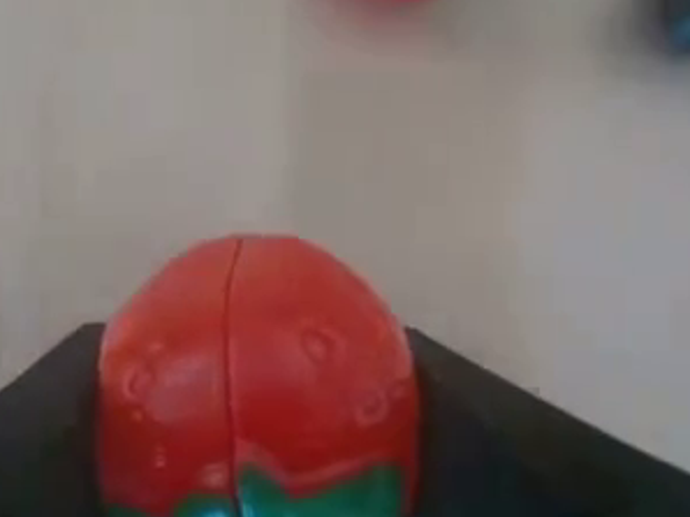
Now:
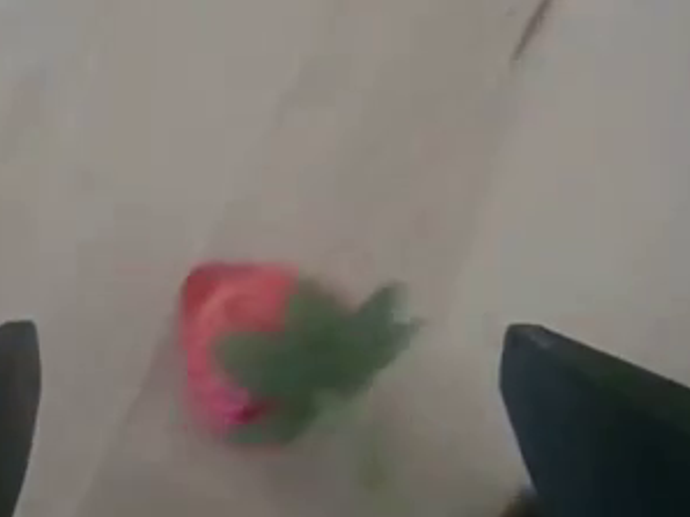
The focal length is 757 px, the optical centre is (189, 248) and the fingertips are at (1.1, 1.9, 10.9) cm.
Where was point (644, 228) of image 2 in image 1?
out of view
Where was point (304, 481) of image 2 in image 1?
[462, 23]
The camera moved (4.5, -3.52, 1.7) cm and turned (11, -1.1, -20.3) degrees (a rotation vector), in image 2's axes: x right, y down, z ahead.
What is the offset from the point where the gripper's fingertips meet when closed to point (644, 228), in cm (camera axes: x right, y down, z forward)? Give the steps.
In image 1: out of view, so can't triangulate
Depth ≈ 14.6 cm
Right of the camera = (x - centre x) * depth / focal length = (644 - 189) * 14.6 / 757 = 8.8 cm
Down from the camera = (y - centre y) * depth / focal length = (228 - 248) * 14.6 / 757 = -0.4 cm
From the fingertips = (right, down, depth) - fingertips = (8.8, -0.4, 14.6) - (1.1, 1.9, 10.9) = (7.7, -2.3, 3.7) cm
Between the fingers? no
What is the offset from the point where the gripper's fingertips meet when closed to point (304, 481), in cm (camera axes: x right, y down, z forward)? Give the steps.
In image 1: (462, 23)
Lens distortion: small
Without the rotation = (462, 23) rotated by (-11, 1.1, 20.3) degrees = (506, 278)
Shift in y = 278 - 481 = -203 px
Pixels from centre = 278 - 248 = 30 px
Depth = (focal length * move down - pixels from centre * move ahead) / shift = (757 * (-3.52) - 30 * 1.7) / (-203) = (-2664.64 - 51) / (-203) = -2715.64 / (-203) = 13.4 cm
Right of the camera = (x - centre x) * depth / focal length = (304 - 189) * 13.4 / 757 = 2.0 cm
Down from the camera = (y - centre y) * depth / focal length = (481 - 248) * 13.4 / 757 = 4.1 cm
From the fingertips = (right, down, depth) - fingertips = (2.0, 4.1, 13.4) - (1.1, 1.9, 10.9) = (0.9, 2.2, 2.5) cm
Between the fingers? no
